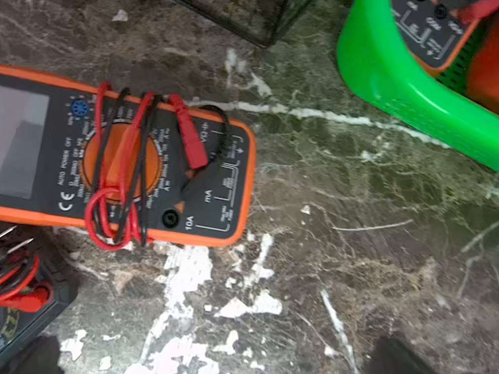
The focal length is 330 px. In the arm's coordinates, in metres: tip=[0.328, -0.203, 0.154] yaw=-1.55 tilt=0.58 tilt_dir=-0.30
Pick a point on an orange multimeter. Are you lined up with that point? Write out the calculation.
Orange multimeter: pixel (107, 163)
Where the gripper would land: (174, 260)
Error right in the picture ≈ -0.042 m
Error up in the picture ≈ 0.060 m
Picture right, in the arm's axes = (cos(yaw), sin(yaw)) = (cos(-1.55), sin(-1.55)) = (0.021, -1.000)
Picture up, in the arm's axes = (-sin(yaw), cos(yaw)) = (1.000, 0.021)
Move = error right × picture right + error up × picture up = -0.042 × (0.021, -1.000) + 0.060 × (1.000, 0.021) = (0.059, 0.043) m
Target = tip + move = (0.328, -0.203) + (0.059, 0.043) = (0.387, -0.160) m
Length of the move = √(0.059² + 0.043²) = 0.073 m
Lined up (within 0.02 m)? 0.073 ≥ 0.02, so no
